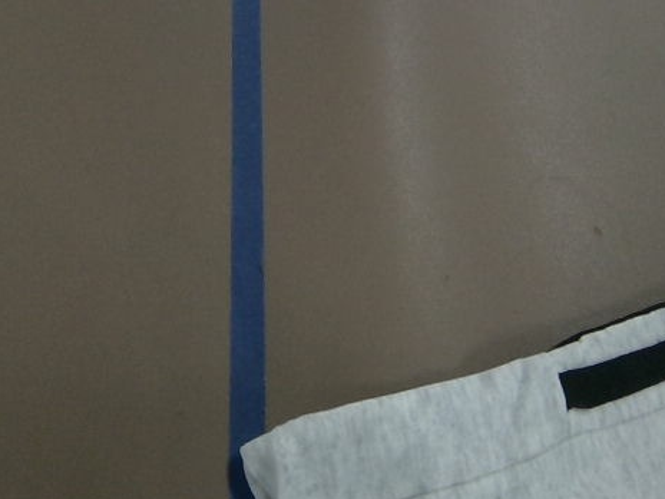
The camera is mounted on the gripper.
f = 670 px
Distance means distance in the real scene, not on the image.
Pixel 23,439 lies at a distance from pixel 359,53 of about 16.6 cm.
Pixel 366,340 lies at a distance from pixel 637,478 of about 9.2 cm.
Pixel 197,10 lies at a distance from pixel 360,91 of about 6.5 cm.
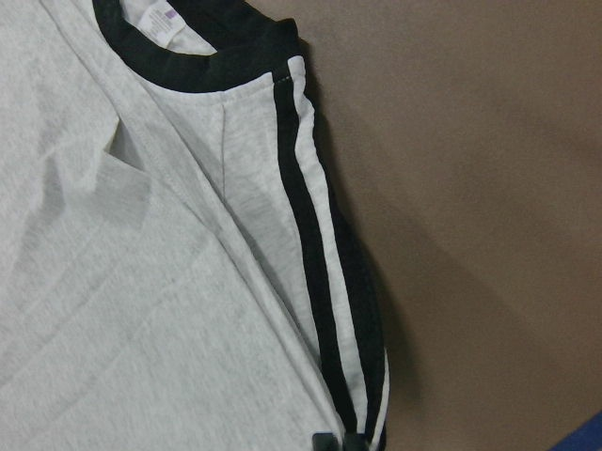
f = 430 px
Pixel 29,289 lies at a distance from pixel 495,54 of about 29.2 cm.
Pixel 500,304 lies at a distance from pixel 337,295 of about 6.7 cm.
Pixel 415,365 lies at a distance from pixel 151,249 of about 14.9 cm.
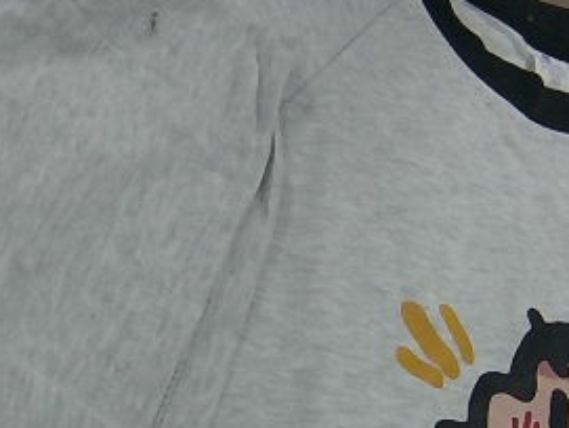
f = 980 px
Pixel 97,303 lies at a distance from pixel 477,78 of about 21.1 cm.
Pixel 454,156 lies at a distance from pixel 500,403 of about 10.0 cm.
Pixel 536,122 lies at a distance from pixel 433,189 of about 7.8 cm.
